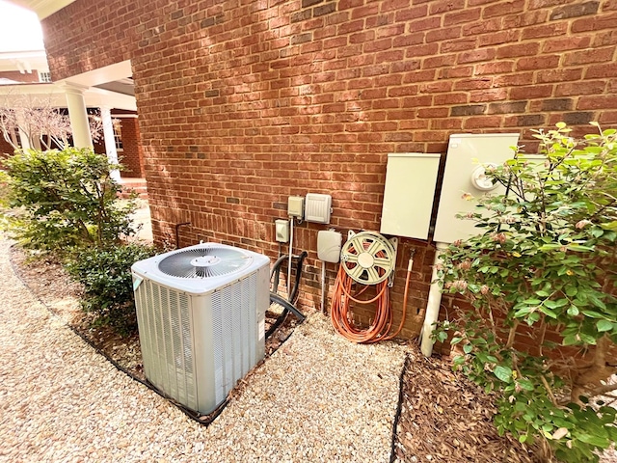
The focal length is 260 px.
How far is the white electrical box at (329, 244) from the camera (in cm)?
229.9
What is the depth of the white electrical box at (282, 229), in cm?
257.0
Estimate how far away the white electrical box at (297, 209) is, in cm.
238.1
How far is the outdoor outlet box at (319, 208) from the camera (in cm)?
227.0
